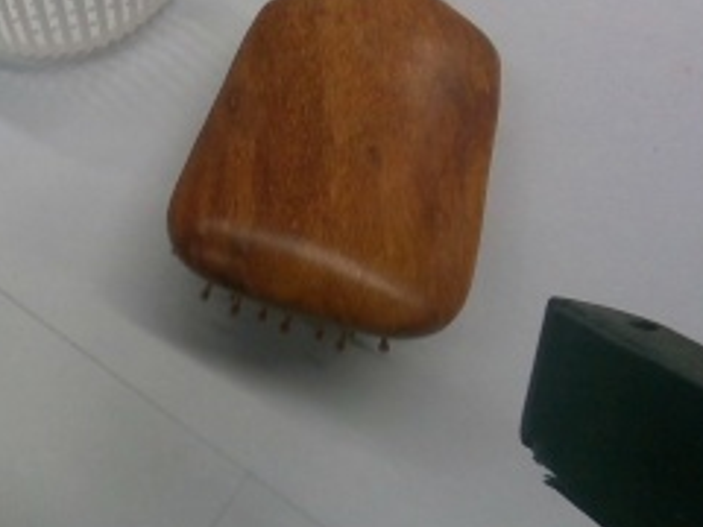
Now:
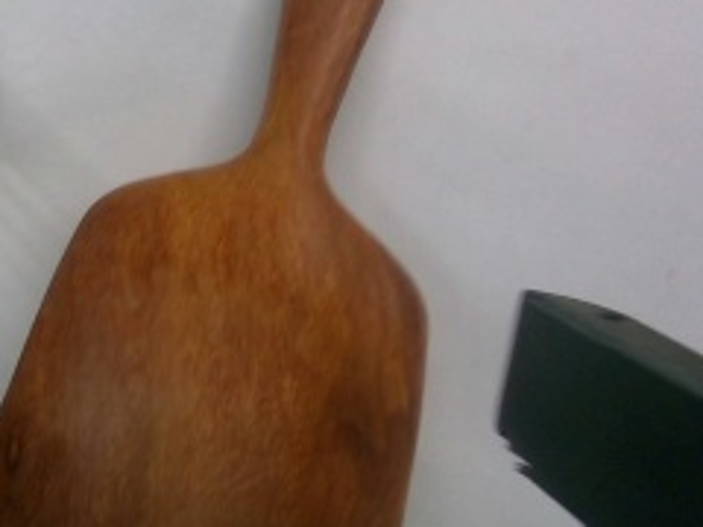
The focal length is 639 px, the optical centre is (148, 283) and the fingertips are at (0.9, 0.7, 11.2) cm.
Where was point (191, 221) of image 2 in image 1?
out of view
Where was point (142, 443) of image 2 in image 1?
[317, 90]
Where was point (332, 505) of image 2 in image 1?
[443, 125]
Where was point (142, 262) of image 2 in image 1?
[306, 14]
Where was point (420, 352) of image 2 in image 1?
[496, 69]
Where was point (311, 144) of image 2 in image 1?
out of view
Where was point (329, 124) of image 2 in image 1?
out of view
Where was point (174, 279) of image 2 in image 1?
[329, 20]
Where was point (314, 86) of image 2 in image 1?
out of view
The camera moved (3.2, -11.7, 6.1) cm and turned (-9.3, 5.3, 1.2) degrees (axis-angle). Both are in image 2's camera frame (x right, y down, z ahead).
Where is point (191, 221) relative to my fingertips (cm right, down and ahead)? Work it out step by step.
Same point in image 1: out of view, so can't triangulate
Depth by eye ≈ 13.7 cm
Right of the camera = (x - centre x) * depth / focal length = (191 - 148) * 13.7 / 639 = 0.9 cm
Down from the camera = (y - centre y) * depth / focal length = (221 - 283) * 13.7 / 639 = -1.3 cm
Offset = (right, down, depth) - fingertips = (0.9, -1.3, 13.7) - (0.9, 0.7, 11.2) = (0.0, -2.0, 2.5) cm
Would the fingertips close on that exact spot? no
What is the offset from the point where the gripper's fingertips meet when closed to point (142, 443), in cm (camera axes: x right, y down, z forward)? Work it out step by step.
Same point in image 1: (317, 90)
Lens distortion: small
Corrected for the turn = (317, 90) rotated by (9.3, -5.3, -1.2) degrees = (259, -28)
Disparity in y = -28 - 443 = -471 px
Pixels from centre = -28 - 283 = -311 px
Depth = (focal length * move down - pixels from centre * move ahead) / disparity = (639 * (-11.7) - (-311) * 6.1) / (-471) = (-7476.3 - (-1897.1)) / (-471) = -5579.2 / (-471) = 11.8 cm
Right of the camera = (x - centre x) * depth / focal length = (142 - 148) * 11.8 / 639 = -0.1 cm
Down from the camera = (y - centre y) * depth / focal length = (443 - 283) * 11.8 / 639 = 3.0 cm
Offset = (right, down, depth) - fingertips = (-0.1, 3.0, 11.8) - (0.9, 0.7, 11.2) = (-1.0, 2.3, 0.6) cm
Would the fingertips close on that exact spot? no
